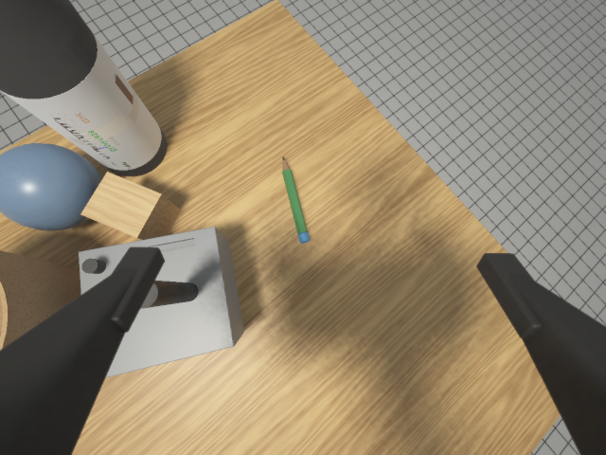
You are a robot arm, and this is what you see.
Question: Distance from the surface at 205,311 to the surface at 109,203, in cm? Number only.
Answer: 11

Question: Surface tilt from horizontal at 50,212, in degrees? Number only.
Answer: 61

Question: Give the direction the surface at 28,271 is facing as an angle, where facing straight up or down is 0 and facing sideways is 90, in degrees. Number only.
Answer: 87

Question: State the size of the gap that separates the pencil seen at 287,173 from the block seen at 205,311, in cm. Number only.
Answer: 6

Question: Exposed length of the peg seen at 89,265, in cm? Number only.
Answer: 1

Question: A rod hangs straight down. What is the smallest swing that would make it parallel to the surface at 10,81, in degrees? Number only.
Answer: 0

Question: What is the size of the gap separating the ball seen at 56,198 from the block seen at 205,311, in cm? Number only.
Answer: 4

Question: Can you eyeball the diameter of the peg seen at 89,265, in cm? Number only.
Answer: 1

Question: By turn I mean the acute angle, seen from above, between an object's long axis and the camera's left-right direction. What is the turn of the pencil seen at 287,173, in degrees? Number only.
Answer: 76

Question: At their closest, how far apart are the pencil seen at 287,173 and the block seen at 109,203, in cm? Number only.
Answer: 10

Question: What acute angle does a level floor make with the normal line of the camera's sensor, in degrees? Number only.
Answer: 77

